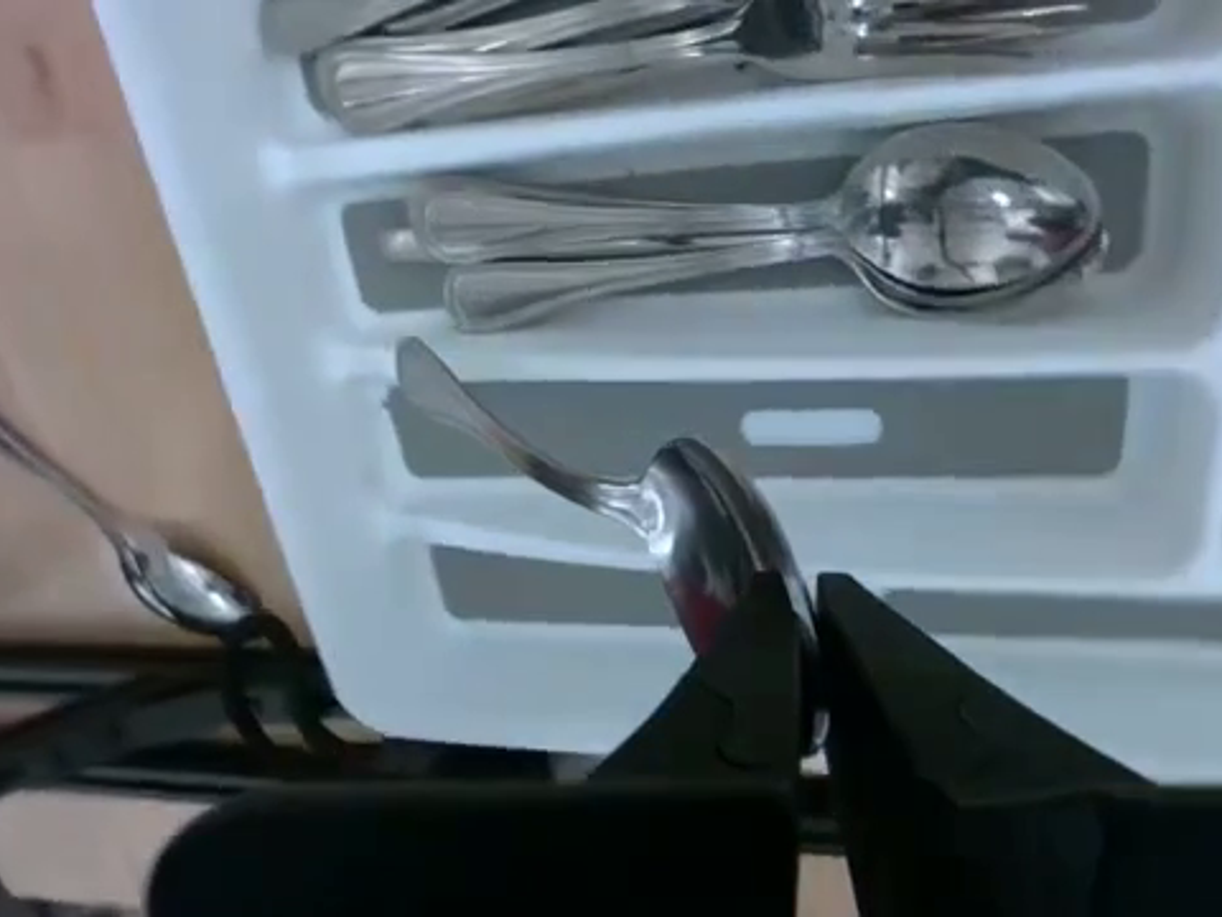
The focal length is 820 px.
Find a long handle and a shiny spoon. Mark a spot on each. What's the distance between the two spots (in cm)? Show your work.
Long handle: at (502, 296), depth ≈ 24.4 cm
Shiny spoon: at (961, 227), depth ≈ 19.1 cm
Offset in the image plane ≈ 12.1 cm
Depth offset = 24.4 − 19.1 = 5.3 cm
Distance = √(offset in the image plane² + depth offset²) = √(12.1² + 5.3²) = 13.2 cm
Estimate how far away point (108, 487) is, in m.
0.328
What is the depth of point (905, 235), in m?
0.197
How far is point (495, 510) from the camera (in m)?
0.273
